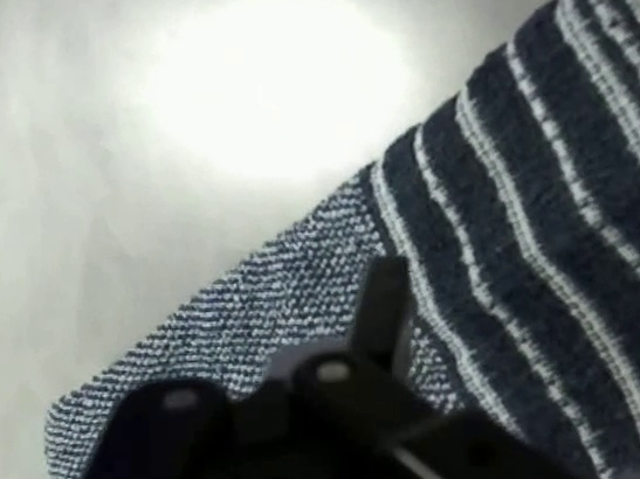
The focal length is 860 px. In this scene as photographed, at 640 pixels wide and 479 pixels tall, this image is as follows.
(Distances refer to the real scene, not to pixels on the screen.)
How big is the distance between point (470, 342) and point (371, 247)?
43mm

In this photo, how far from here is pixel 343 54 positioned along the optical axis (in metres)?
0.28

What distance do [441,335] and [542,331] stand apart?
3.2 cm

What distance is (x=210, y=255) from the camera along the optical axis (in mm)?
347

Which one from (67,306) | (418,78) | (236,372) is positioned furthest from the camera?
(67,306)

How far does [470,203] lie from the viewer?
21.3 centimetres

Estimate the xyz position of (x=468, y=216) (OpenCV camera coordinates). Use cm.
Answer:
(3.7, -0.6, 21.3)

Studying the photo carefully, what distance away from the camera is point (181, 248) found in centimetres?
35.9

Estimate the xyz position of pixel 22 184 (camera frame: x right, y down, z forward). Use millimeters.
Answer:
(-137, -27, 442)

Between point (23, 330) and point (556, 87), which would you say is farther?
point (23, 330)

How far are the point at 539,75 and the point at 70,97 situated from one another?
0.26 metres

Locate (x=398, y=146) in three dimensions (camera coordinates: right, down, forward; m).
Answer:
(0.021, -0.025, 0.232)

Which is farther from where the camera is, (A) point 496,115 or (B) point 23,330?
(B) point 23,330

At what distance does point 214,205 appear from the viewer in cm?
33.9

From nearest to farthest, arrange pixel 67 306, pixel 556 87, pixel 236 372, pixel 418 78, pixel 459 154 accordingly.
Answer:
pixel 556 87 → pixel 459 154 → pixel 418 78 → pixel 236 372 → pixel 67 306

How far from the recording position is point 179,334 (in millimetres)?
310

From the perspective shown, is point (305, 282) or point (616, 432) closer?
point (616, 432)

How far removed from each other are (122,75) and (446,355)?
0.20 meters

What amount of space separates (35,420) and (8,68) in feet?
0.58

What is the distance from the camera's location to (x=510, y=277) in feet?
0.67

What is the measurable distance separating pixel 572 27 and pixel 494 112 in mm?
30

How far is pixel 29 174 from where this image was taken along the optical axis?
43.6 centimetres

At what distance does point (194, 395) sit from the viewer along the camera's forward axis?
0.374 feet
